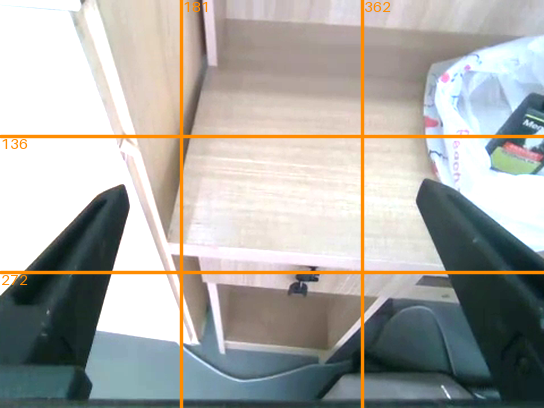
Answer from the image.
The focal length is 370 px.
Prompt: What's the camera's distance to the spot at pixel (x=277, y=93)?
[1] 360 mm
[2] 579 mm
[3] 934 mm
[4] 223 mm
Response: [2] 579 mm

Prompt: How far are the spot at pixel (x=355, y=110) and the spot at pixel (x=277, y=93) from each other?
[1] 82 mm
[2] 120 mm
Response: [2] 120 mm

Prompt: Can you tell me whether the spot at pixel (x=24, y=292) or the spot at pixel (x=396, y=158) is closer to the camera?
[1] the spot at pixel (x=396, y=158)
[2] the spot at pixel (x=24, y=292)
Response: [2] the spot at pixel (x=24, y=292)

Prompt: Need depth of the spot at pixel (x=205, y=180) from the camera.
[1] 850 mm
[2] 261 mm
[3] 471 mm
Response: [3] 471 mm

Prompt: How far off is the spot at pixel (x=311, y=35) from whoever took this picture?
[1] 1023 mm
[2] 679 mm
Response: [2] 679 mm

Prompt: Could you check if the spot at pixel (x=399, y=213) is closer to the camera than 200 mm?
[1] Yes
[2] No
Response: [2] No

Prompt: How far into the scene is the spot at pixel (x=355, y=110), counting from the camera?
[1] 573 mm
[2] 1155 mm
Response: [1] 573 mm

